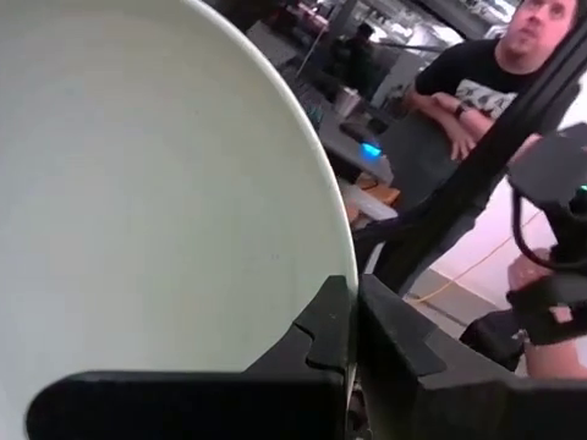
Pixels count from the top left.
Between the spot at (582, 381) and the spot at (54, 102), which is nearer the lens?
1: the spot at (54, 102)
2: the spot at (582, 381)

2

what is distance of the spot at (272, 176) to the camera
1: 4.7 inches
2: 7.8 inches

1

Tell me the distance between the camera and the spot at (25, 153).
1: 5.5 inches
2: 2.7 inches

1

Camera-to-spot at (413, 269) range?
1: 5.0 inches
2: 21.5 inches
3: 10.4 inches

2

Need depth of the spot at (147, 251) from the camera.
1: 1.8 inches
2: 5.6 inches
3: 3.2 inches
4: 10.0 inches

2

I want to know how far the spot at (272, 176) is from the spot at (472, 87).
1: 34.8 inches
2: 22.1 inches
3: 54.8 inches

3

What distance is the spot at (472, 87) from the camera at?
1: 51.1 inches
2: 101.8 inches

1

